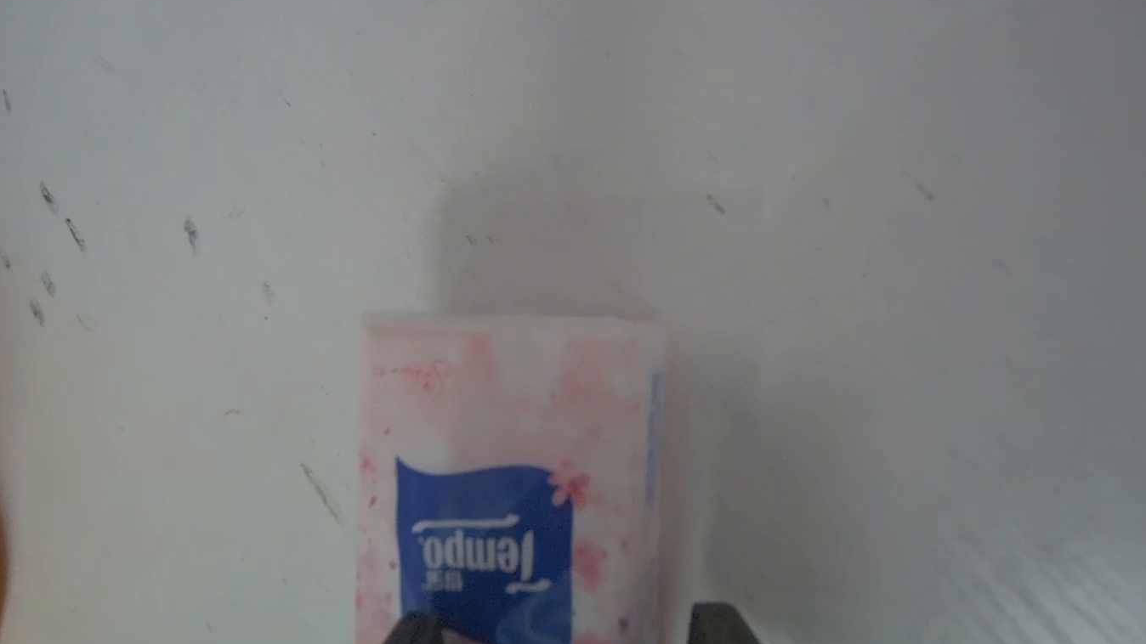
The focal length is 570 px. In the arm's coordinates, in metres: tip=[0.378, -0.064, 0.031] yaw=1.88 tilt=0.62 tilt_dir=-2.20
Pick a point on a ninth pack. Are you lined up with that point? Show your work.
Ninth pack: at (510, 441)
Where the gripper would land if lowered vertically: (539, 623)
Gap right in the image: about -0.001 m
Gap up in the image: about 0.030 m
Image right, in the arm's axes = (cos(yaw), sin(yaw)) = (cos(1.88), sin(1.88)) = (-0.304, 0.953)
Image up, in the arm's axes = (-sin(yaw), cos(yaw)) = (-0.953, -0.304)
Move = gap right * image right + gap up * image up = -0.001 * (-0.304, 0.953) + 0.030 * (-0.953, -0.304) = (-0.028, -0.010) m
New position = tip + move = (0.378, -0.064) + (-0.028, -0.010) = (0.350, -0.074) m
Distance to move = sqrt((-0.028)^2 + (-0.010)^2) = 0.030 m
Lined up (within 0.02 m)? 0.030 >= 0.02, so no
